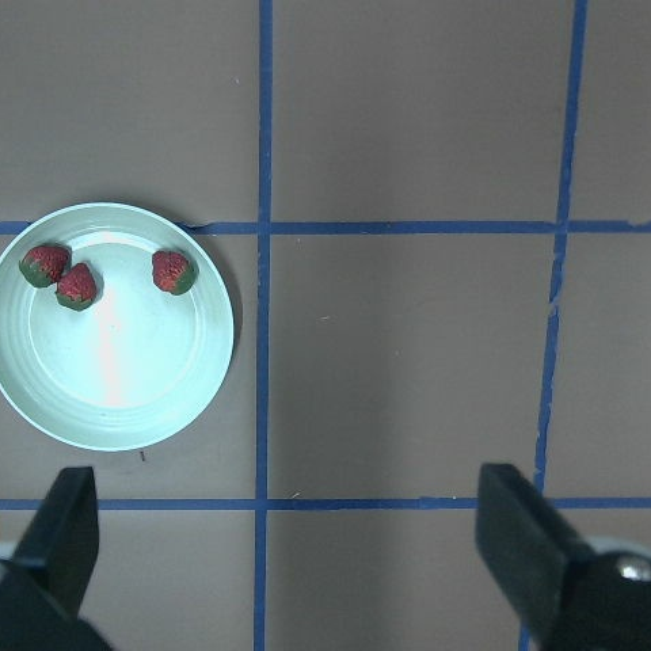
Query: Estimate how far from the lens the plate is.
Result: It's roughly 0.528m from the lens.
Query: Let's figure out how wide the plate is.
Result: Roughly 0.200m.
